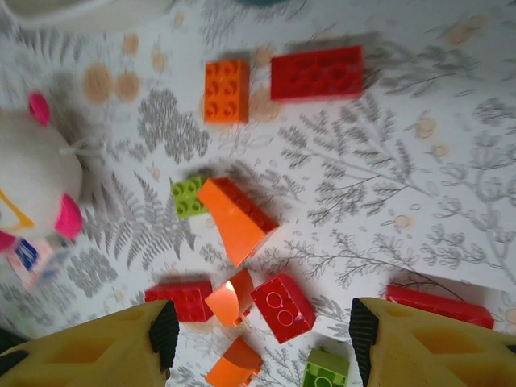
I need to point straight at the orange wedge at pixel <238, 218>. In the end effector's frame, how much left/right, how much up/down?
left: 1.7 cm, then down: 4.7 cm

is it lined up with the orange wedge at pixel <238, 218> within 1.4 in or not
no

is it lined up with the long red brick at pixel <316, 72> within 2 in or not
no

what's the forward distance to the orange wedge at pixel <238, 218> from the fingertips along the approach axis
14.0 cm

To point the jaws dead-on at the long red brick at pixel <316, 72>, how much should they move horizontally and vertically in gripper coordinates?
right: 3.9 cm, then up: 5.5 cm

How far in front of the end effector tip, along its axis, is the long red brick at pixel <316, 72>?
16.4 cm

